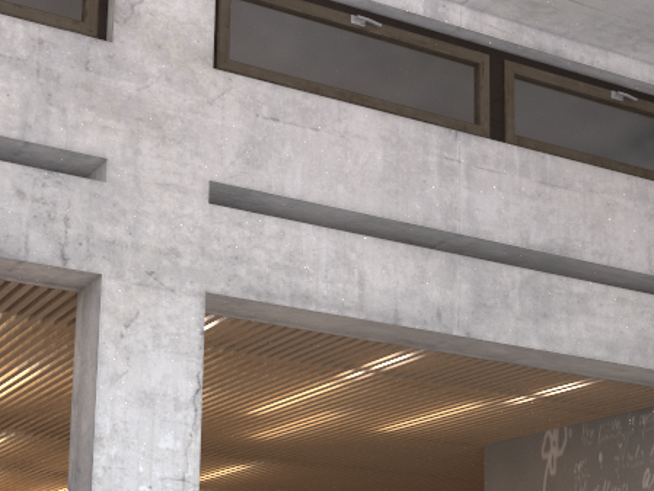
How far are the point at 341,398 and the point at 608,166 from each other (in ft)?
7.10

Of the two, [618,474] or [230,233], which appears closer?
[230,233]

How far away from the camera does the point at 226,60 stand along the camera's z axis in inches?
260

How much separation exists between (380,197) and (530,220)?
98 centimetres

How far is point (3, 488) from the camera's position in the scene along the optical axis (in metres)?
12.6

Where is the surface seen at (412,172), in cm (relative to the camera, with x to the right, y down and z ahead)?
(44, -37, 693)

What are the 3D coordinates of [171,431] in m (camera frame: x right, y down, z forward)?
(-0.71, 0.85, 5.79)

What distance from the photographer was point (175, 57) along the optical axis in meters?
6.37

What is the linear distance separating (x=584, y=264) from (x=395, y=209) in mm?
1315

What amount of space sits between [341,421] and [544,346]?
2332mm

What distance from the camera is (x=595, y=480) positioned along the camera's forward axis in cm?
876

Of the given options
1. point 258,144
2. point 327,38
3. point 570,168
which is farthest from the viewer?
point 570,168

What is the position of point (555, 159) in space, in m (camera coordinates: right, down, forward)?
(1.27, -0.46, 7.48)

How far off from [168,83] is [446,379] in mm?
2604

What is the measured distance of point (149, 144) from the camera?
20.2 feet

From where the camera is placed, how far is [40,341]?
7002 mm

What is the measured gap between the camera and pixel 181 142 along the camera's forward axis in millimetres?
6254

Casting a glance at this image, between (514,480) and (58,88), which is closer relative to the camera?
(58,88)

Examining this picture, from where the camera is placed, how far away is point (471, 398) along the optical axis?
8250 millimetres

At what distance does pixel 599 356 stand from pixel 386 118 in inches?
70.2

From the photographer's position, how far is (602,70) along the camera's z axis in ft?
25.8

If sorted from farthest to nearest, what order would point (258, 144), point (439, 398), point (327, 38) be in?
point (439, 398) → point (327, 38) → point (258, 144)
